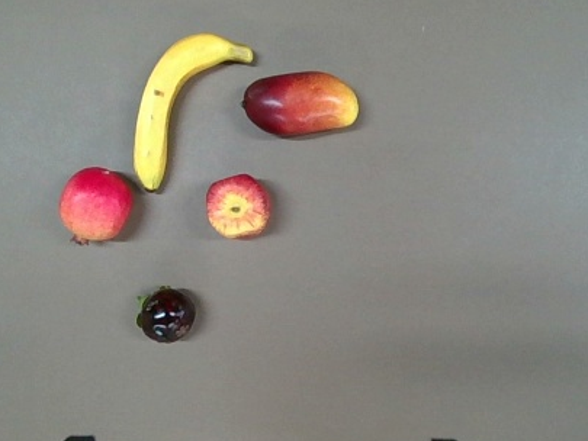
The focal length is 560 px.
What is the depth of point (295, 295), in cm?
65.7
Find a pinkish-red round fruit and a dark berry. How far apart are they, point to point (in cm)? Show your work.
Pinkish-red round fruit: pixel (95, 206), depth ~ 58.6 cm
Dark berry: pixel (169, 311), depth ~ 61.6 cm
Difference across the image ~ 13.2 cm
Depth difference = 61.6 - 58.6 = 3.0 cm
Total distance = sqrt(difference across the image**2 + depth difference**2) = sqrt(13.2**2 + 3.0**2) = 13.5 cm
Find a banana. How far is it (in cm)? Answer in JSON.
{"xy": [192, 54], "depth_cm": 60.7}
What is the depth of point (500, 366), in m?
0.656
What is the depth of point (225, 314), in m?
0.662
